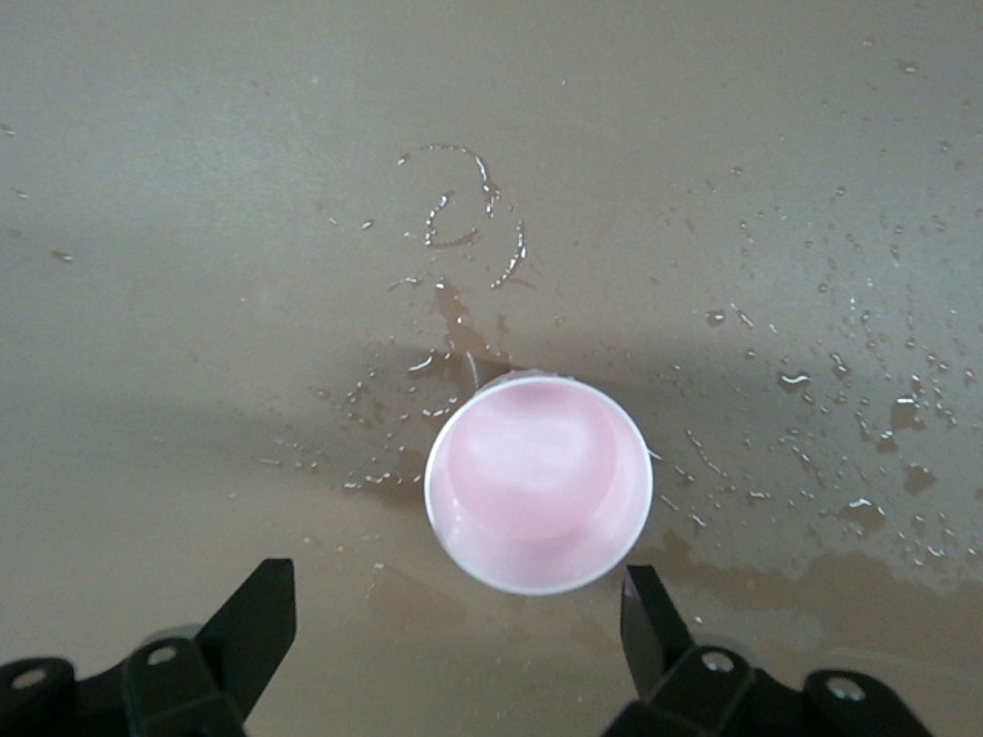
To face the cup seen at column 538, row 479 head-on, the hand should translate 29 mm right and 5 mm up.
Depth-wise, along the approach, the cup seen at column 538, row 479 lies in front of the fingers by 110 mm.
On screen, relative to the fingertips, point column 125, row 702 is lower.
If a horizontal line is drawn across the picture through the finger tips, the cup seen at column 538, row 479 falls above it.
